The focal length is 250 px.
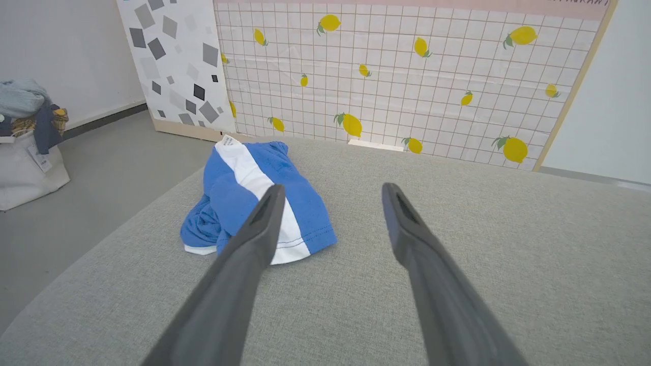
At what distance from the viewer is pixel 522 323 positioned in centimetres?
20.2

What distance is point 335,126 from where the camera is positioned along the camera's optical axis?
1.03 m

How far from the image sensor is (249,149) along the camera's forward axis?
35.1 cm

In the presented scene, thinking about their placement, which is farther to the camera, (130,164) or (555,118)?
(130,164)

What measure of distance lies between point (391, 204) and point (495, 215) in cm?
29.3

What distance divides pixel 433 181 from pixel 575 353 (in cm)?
23.9

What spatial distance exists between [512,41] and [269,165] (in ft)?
2.68

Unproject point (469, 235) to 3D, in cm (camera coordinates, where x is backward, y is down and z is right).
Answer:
(-28.3, 7.3, 16.8)

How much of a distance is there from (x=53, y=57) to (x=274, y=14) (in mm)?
1245

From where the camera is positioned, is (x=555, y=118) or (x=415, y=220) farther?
(x=555, y=118)

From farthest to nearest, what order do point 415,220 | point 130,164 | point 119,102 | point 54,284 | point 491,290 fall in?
point 119,102 > point 130,164 > point 54,284 > point 491,290 > point 415,220

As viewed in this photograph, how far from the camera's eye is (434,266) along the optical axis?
2.75 inches

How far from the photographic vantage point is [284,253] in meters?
0.25

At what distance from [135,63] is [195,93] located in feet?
1.16

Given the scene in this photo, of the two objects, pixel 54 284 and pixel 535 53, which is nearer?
pixel 54 284

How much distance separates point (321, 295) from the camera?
0.23 meters

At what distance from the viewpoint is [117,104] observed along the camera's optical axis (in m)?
1.55

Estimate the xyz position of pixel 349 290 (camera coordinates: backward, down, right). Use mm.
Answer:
(-232, 110, 24)

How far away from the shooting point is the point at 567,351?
18.3cm

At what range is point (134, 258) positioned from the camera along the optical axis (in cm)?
27.2

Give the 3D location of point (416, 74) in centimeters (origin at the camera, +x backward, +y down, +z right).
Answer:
(-83.5, -33.4, 31.4)

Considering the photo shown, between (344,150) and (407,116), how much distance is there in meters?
0.54

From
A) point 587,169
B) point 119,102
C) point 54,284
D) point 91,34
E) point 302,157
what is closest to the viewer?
point 54,284
